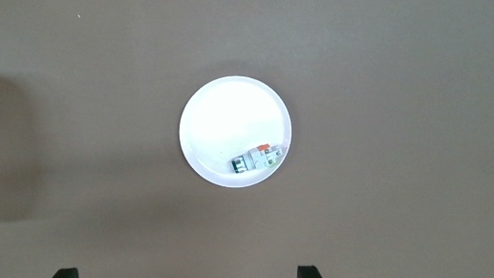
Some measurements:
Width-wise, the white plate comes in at 7 in.
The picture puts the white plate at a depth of 24 in.
